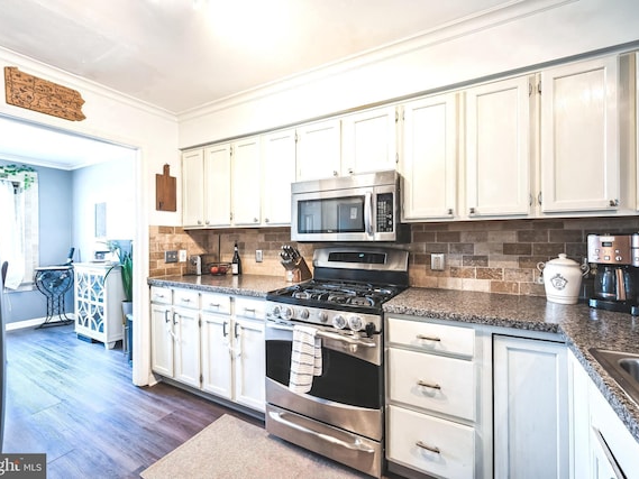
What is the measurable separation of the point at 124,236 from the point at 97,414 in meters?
2.74

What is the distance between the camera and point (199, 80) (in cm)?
246

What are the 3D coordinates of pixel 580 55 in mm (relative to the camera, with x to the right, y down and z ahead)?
(1351, -953, 1532)

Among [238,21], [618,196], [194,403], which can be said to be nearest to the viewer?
[618,196]

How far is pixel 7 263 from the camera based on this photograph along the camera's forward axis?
432cm

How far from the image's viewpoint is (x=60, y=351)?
3769mm

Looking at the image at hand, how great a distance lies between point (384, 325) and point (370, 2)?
5.81 feet

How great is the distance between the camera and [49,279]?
15.8 feet

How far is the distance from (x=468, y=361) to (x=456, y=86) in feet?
5.22

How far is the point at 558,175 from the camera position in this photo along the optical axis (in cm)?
159

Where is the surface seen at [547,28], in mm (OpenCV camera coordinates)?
(1219, -1126, 1584)

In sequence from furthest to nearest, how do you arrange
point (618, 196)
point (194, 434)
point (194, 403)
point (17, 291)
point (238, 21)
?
point (17, 291)
point (194, 403)
point (194, 434)
point (238, 21)
point (618, 196)

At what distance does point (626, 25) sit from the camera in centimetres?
143

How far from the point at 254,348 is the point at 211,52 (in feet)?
6.83

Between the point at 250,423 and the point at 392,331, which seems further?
the point at 250,423

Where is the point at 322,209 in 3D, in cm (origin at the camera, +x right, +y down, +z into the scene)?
(3, -23, 227)

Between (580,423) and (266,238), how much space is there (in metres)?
2.54

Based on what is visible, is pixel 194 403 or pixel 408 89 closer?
pixel 408 89

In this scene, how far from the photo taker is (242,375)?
2282 mm

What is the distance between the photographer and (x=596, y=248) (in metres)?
1.49

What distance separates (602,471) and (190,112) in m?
3.63

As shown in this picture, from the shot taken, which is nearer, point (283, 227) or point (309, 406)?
point (309, 406)

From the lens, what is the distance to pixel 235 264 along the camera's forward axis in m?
3.11
